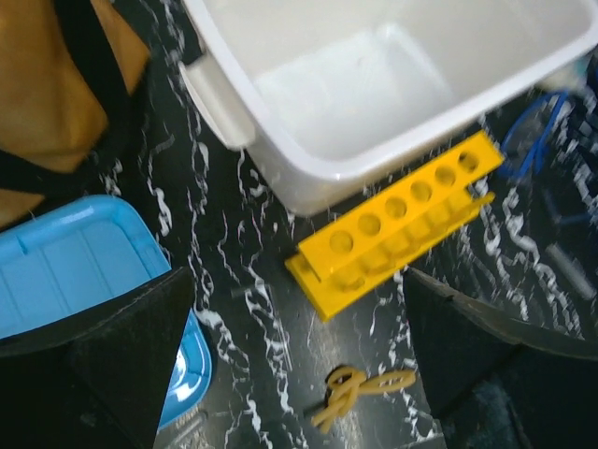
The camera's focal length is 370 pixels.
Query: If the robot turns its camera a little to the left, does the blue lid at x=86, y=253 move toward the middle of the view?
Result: yes
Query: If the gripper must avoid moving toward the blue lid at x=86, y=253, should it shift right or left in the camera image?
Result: right
